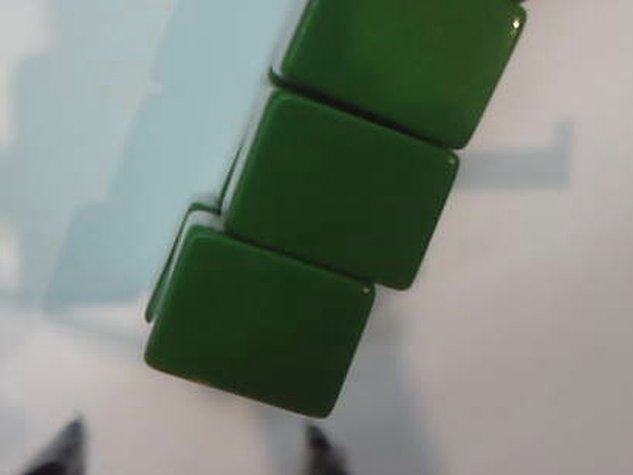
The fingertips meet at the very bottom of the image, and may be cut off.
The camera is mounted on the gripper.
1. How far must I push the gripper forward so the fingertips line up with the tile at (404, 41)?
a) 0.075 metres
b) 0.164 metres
a
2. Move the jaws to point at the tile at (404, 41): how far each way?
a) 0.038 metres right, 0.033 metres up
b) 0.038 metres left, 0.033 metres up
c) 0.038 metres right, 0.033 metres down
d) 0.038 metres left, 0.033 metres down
a
